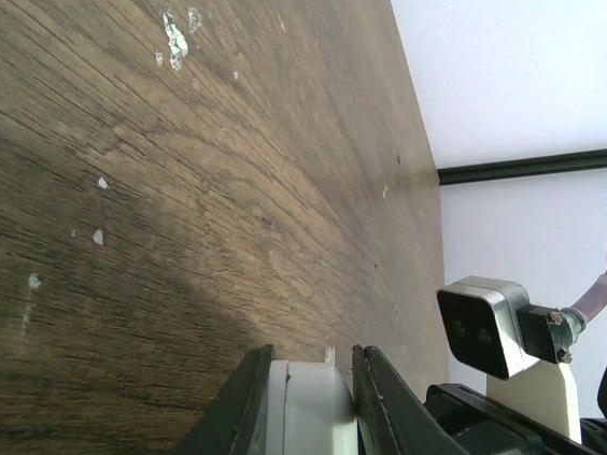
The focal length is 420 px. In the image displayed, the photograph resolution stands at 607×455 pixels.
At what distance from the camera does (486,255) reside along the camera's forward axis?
2.766ft

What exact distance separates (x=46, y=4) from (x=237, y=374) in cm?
8.2

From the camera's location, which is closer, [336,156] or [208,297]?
[208,297]

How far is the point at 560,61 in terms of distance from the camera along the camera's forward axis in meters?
0.620

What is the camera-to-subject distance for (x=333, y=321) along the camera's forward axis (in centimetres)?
22.4

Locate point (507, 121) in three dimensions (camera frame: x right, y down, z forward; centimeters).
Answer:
(37.2, -19.4, 75.4)

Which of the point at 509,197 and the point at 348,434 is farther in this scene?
the point at 509,197

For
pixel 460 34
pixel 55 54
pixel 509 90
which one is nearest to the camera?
pixel 55 54

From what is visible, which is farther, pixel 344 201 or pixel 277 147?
pixel 344 201

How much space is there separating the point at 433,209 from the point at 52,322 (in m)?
0.710

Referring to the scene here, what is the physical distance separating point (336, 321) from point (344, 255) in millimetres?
42

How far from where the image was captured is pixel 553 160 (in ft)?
2.774

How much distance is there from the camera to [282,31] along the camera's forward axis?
7.59 inches

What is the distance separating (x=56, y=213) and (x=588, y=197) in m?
0.956

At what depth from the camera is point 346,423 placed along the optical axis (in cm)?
6.1

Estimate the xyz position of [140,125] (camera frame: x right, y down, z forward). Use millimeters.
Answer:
(-41, -26, 105)

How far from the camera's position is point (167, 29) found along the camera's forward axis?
118 millimetres

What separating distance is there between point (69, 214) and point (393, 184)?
0.363 meters

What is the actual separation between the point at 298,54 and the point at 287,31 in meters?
0.013

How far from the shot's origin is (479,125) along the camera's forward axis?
2.529ft

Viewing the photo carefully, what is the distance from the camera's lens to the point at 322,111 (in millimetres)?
236

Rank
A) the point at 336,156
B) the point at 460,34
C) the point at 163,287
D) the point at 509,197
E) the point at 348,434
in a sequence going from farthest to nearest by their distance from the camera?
the point at 509,197
the point at 460,34
the point at 336,156
the point at 163,287
the point at 348,434

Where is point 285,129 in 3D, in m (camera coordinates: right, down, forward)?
(-0.008, -0.044, 0.187)
